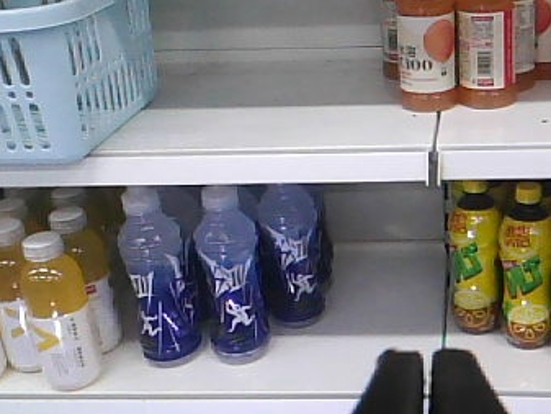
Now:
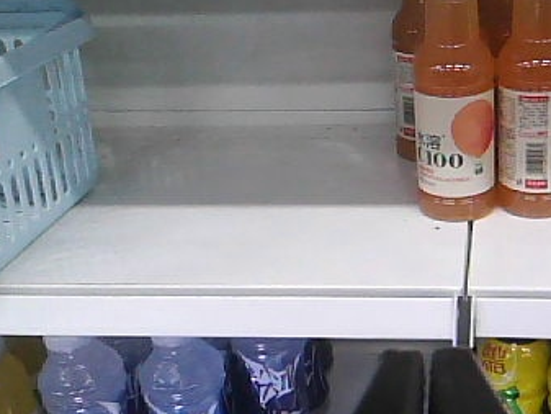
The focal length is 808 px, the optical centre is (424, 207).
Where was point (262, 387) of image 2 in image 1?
[283, 254]
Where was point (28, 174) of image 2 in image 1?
[117, 75]
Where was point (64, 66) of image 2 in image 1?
[138, 1]
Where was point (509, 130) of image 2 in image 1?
[465, 42]
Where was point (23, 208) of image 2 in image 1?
[115, 100]
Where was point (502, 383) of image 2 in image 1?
[465, 241]
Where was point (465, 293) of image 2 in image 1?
[434, 149]
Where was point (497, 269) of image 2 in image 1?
[457, 137]
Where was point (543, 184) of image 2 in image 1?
[490, 82]
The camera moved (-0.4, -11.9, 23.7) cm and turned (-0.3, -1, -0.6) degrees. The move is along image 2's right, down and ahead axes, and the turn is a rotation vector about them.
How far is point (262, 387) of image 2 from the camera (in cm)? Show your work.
In image 1: (283, 254)
Lens distortion: small
Corrected for the turn = (283, 254) rotated by (0.3, 1, 0.6) degrees = (297, 248)
Parallax in y = 248 - 387 = -139 px
Pixels from centre = 248 - 207 = 41 px
Depth = (focal length * move down - pixels from centre * move ahead) / parallax = (808 * (-11.9) - 41 * 23.7) / (-139) = (-9615.2 - 971.7) / (-139) = -10586.9 / (-139) = 76.2 cm
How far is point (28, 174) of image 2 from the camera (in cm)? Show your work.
In image 1: (117, 75)
Lens distortion: small
Corrected for the turn = (117, 75) rotated by (0.3, 1, 0.6) degrees = (134, 68)
Parallax in x = 134 - 28 = 106 px
Pixels from centre = 134 - 424 = -290 px
Depth = (focal length * move right - pixels from centre * move ahead) / parallax = (808 * (-0.4) - (-290) * 23.7) / 106 = (-323.2 - (-6873)) / 106 = 6549.8 / 106 = 61.8 cm
